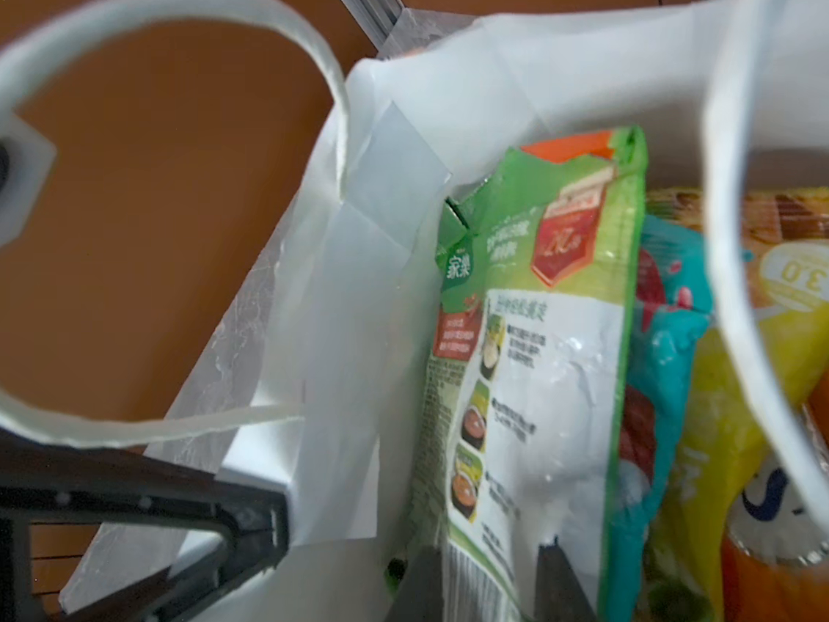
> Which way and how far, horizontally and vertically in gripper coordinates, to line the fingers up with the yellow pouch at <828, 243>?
right by 3.3 inches, then up by 1.7 inches
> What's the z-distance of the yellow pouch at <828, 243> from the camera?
4.9 inches
